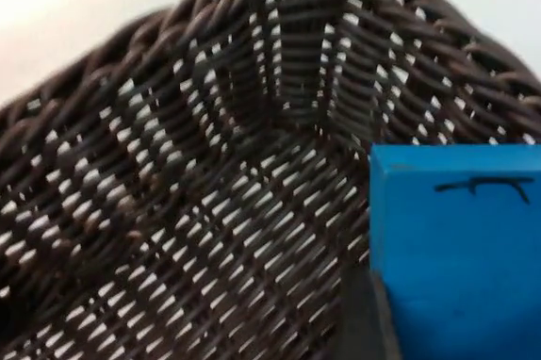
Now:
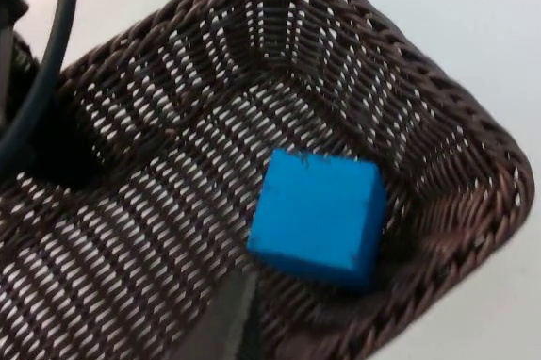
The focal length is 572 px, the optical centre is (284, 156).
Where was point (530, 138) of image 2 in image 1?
out of view
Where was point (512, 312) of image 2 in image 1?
out of view
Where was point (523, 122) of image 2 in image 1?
out of view
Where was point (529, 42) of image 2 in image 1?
out of view
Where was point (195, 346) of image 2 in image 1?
on the gripper
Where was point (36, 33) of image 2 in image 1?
out of view
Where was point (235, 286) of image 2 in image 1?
on the gripper
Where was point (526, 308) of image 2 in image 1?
out of view
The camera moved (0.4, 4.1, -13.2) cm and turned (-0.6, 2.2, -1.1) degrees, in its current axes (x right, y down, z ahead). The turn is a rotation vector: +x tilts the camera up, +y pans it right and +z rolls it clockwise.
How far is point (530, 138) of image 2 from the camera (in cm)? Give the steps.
In image 1: out of view, so can't triangulate
Depth ≈ 51.2 cm
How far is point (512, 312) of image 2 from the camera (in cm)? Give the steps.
In image 1: out of view, so can't triangulate
Depth ≈ 45.0 cm
